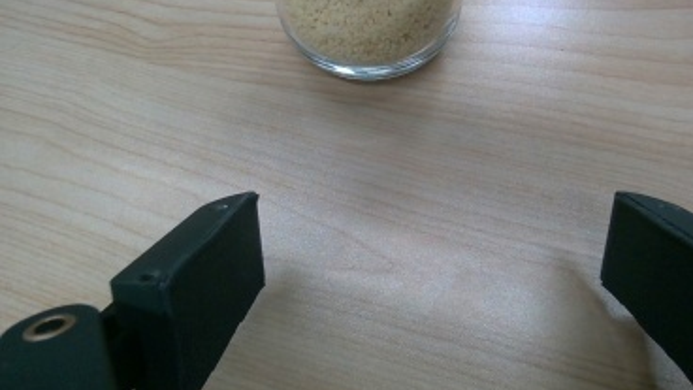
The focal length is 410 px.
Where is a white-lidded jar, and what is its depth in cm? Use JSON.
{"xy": [370, 10], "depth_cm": 11.1}
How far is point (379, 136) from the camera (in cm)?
12.7
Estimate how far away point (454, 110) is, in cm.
13.2
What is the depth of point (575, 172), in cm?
12.0
